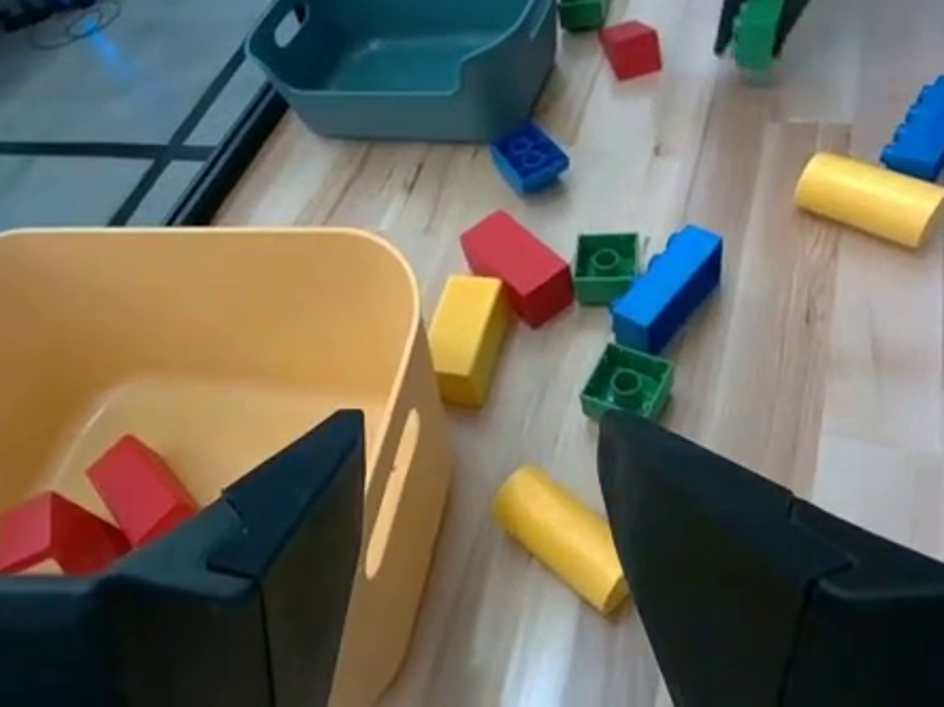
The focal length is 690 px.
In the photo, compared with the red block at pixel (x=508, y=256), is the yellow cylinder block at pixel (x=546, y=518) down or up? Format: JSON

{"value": "down"}

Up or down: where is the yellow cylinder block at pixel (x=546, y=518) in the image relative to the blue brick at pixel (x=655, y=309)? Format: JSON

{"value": "down"}

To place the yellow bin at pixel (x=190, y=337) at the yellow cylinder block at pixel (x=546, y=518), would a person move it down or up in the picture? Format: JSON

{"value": "down"}

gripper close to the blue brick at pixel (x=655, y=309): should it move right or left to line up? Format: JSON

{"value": "right"}

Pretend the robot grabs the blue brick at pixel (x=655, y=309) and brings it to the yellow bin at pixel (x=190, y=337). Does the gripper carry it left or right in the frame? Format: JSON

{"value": "left"}

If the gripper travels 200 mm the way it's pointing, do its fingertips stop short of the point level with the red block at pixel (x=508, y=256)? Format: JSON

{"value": true}

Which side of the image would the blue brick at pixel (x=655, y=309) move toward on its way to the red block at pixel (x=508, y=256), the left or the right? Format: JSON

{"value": "left"}

